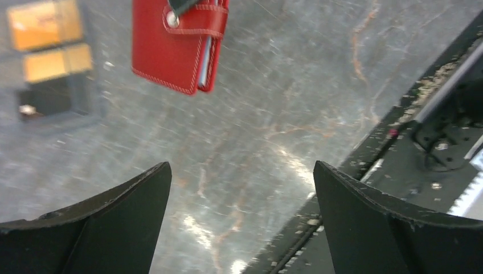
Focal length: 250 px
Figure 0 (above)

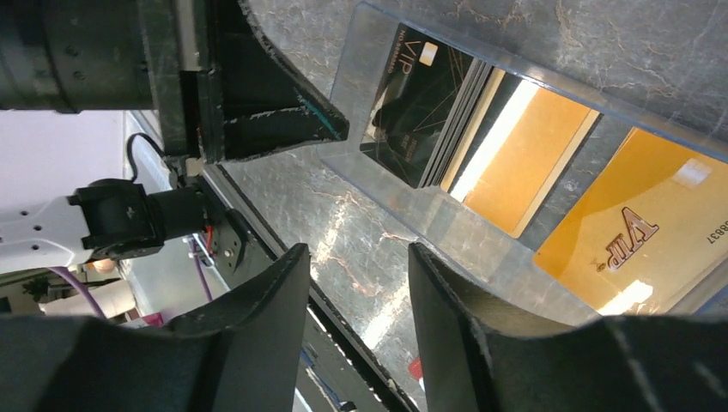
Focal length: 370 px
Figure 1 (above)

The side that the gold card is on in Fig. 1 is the right.
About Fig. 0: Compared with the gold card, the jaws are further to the right in the image.
